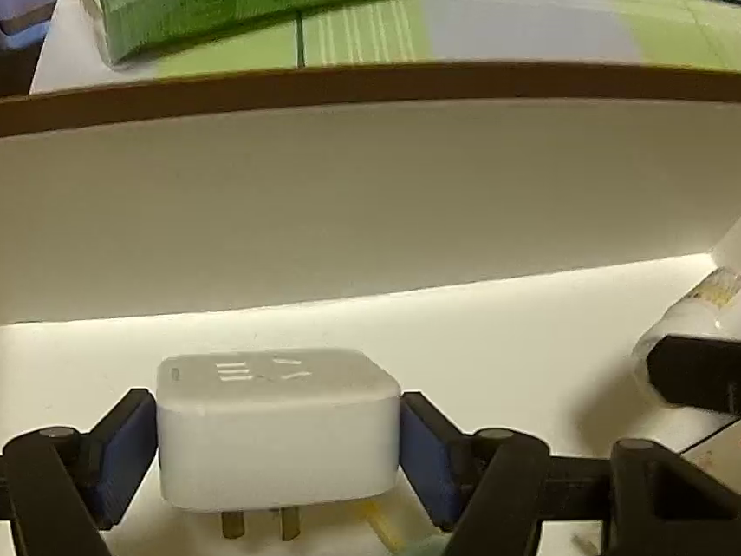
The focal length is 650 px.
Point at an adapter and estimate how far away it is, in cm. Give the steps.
Pixel: (277, 432)
Edge pixels: (157, 435), (399, 425)
Span in pixels = √((399 - 157)² + (435 - 425)²) = 242 px
Real span ≈ 5.1 cm
Depth = focal length × real span / span in pixels = 650 × 5.1 / 242 = 13.7 cm
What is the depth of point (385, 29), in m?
0.345
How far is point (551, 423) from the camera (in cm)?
22.4
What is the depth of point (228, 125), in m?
0.164
